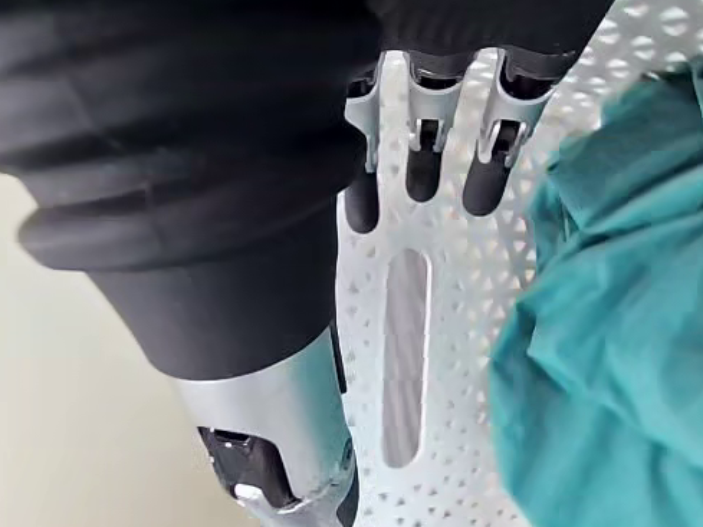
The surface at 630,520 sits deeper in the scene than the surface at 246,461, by 3 inches.
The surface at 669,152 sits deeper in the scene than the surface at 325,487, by 3 inches.
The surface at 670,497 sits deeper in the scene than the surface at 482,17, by 3 inches.
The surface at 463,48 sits 3 inches from the camera.
